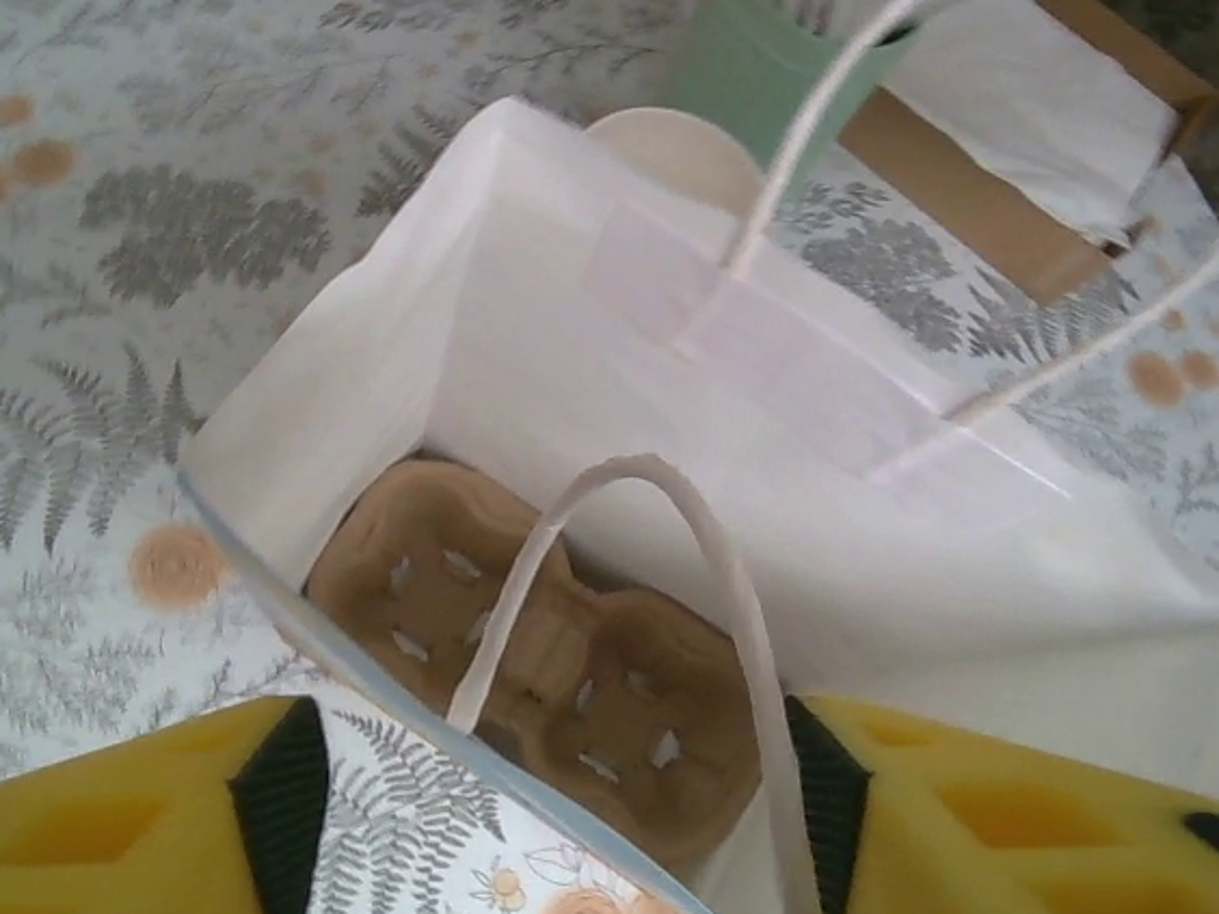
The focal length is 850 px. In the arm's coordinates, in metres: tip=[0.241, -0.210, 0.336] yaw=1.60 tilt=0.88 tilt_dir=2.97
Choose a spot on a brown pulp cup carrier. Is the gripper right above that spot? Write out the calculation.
Brown pulp cup carrier: at (550, 662)
Where the gripper would land: (382, 772)
Offset right in the picture ≈ 0.070 m
Offset up in the picture ≈ 0.046 m
Picture right, in the arm's axes = (cos(yaw), sin(yaw)) = (cos(1.60), sin(1.60)) = (-0.029, 1.000)
Picture up, in the arm's axes = (-sin(yaw), cos(yaw)) = (-1.000, -0.029)
Move = offset right × picture right + offset up × picture up = 0.070 × (-0.029, 1.000) + 0.046 × (-1.000, -0.029) = (-0.048, 0.069) m
Goal = tip + move = (0.241, -0.210) + (-0.048, 0.069) = (0.193, -0.141) m
Distance to move = √((-0.048)² + 0.069²) = 0.084 m
Lined up (within 0.02 m)? 0.084 ≥ 0.02, so no
